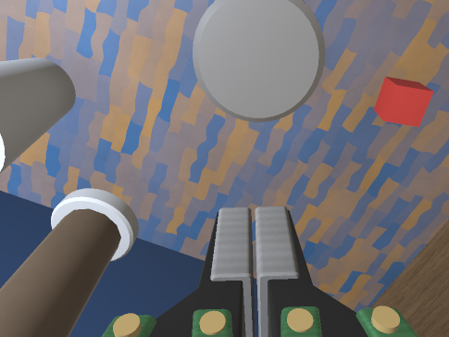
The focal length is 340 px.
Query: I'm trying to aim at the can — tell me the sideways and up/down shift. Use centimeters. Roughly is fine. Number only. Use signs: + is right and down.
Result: [0, -3]
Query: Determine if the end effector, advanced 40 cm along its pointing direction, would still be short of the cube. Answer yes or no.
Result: No.
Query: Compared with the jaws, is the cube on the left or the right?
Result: right
